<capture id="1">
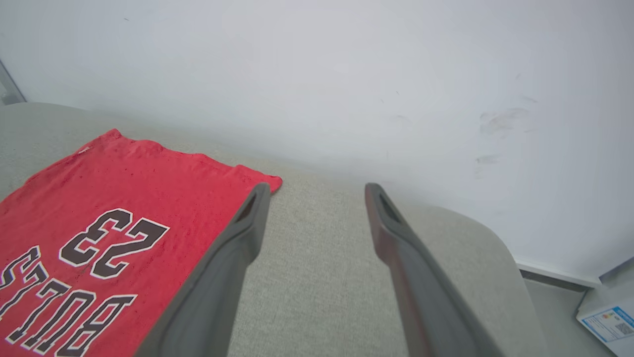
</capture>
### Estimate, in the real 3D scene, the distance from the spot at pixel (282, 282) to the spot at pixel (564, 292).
About 93 centimeters apart.

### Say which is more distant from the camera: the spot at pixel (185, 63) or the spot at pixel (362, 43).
The spot at pixel (185, 63) is more distant.

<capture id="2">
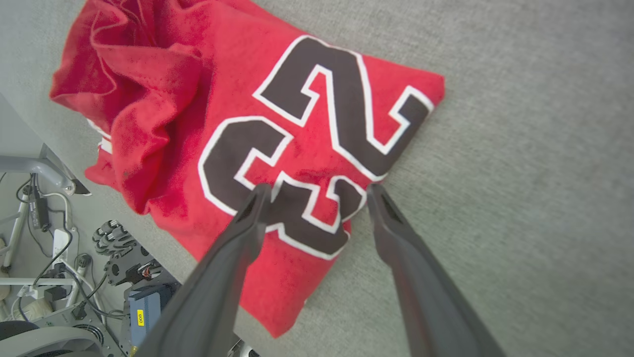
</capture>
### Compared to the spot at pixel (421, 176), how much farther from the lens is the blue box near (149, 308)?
Approximately 33 centimeters.

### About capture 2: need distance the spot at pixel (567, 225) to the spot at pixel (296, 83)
Roughly 14 centimeters.

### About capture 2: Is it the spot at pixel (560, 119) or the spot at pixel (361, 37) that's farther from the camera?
The spot at pixel (361, 37) is farther.

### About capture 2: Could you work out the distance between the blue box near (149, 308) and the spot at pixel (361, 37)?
57 centimeters

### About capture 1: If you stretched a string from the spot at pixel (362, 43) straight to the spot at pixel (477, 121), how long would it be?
I'd say 27 centimeters.

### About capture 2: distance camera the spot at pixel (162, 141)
12 centimeters, roughly.

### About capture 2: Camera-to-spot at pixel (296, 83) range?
Roughly 11 centimeters from the viewpoint.

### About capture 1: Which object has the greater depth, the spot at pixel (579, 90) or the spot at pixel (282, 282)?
That's the spot at pixel (579, 90).

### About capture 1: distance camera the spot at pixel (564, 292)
Its depth is about 69 centimeters.

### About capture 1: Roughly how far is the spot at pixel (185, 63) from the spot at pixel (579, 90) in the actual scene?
roughly 79 centimeters

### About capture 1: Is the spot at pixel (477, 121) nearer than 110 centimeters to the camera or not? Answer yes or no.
yes

